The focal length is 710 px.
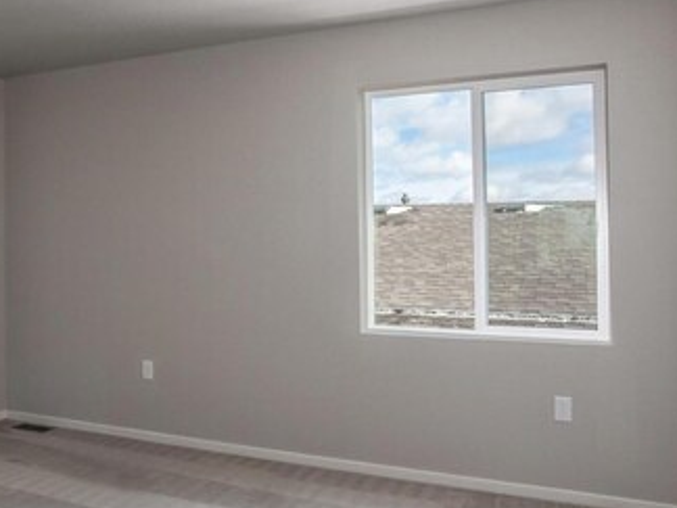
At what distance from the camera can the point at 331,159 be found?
4.13 m

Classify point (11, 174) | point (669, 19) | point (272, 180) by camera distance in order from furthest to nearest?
point (11, 174)
point (272, 180)
point (669, 19)

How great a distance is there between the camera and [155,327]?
15.0 feet

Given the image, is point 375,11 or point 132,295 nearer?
point 375,11

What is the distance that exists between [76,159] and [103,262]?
0.75 metres

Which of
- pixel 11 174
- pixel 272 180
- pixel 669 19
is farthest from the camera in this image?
pixel 11 174

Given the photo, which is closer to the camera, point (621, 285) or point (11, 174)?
point (621, 285)

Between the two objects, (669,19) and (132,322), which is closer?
(669,19)

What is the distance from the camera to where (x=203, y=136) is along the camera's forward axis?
175 inches

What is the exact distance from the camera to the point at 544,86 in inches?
151

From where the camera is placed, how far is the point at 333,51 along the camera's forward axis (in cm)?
414

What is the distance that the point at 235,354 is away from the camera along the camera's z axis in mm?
4337

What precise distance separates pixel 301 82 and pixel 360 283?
1.21 m

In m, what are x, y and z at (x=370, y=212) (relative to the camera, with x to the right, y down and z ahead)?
(0.17, -0.23, 4.16)

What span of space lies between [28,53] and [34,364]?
7.07 ft

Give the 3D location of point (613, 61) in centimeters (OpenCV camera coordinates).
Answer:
(128, -90, 364)

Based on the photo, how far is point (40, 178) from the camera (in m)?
4.94

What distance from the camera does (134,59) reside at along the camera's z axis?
4.66 m

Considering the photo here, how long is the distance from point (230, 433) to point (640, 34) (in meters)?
3.06

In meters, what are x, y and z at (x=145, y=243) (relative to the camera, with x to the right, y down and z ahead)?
(-1.29, -0.07, 4.60)

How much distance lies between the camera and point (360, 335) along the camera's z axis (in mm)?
4045

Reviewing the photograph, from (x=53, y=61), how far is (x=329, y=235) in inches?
88.6

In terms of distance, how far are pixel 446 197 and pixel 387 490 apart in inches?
63.4
